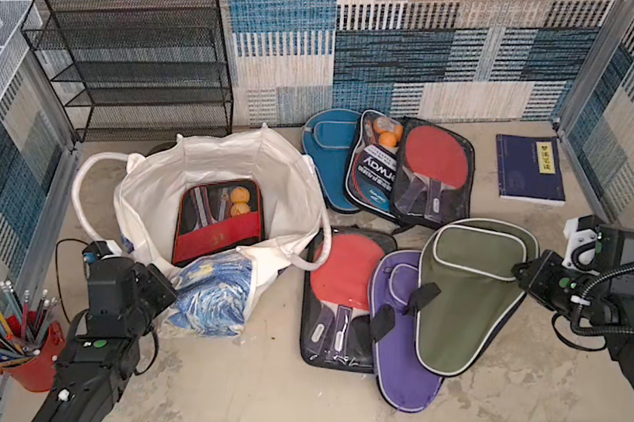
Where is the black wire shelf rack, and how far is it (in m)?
(138, 60), 1.111 m
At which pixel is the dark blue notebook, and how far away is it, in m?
(530, 168), 1.138 m
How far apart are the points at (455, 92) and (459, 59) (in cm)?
9.2
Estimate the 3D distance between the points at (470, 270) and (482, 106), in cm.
54.5
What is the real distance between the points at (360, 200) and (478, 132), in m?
0.396
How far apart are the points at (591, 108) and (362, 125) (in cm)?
52.2
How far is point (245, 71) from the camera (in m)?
1.150
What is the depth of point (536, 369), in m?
0.872
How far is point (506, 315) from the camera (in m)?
0.781
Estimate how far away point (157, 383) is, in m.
0.867
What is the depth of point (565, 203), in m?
1.070
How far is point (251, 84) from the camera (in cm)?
117.0
